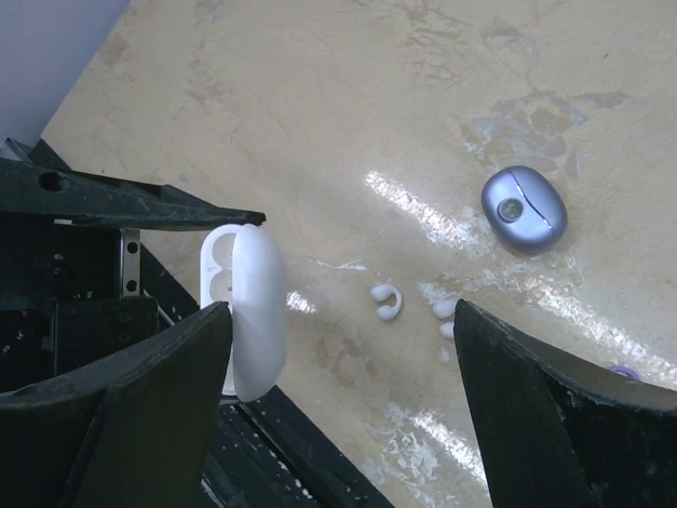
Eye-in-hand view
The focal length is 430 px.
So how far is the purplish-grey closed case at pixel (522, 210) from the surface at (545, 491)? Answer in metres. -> 0.234
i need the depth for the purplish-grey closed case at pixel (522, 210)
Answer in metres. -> 0.284
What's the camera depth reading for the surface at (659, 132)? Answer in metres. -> 0.286
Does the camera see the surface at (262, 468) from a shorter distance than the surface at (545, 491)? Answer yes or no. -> No.
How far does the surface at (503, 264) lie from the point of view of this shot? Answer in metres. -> 0.307
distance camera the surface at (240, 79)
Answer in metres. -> 0.451
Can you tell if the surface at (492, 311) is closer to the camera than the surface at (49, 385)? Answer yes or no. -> No.
